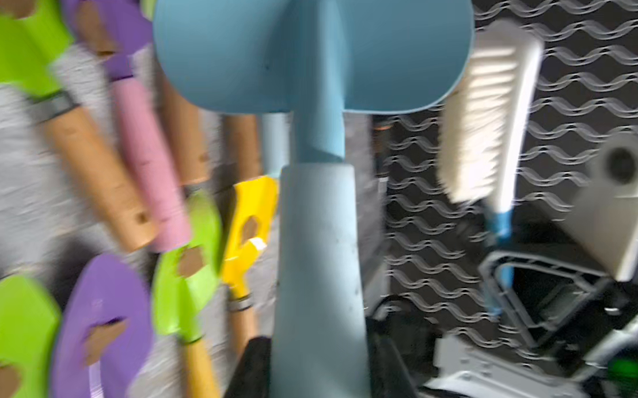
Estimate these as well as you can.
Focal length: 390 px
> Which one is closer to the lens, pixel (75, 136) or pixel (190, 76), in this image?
pixel (190, 76)
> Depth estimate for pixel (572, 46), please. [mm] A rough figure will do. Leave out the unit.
641
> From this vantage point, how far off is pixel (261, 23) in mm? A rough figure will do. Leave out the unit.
94
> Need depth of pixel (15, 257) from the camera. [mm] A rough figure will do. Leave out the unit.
199
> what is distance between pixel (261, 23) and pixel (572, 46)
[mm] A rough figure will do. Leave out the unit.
746
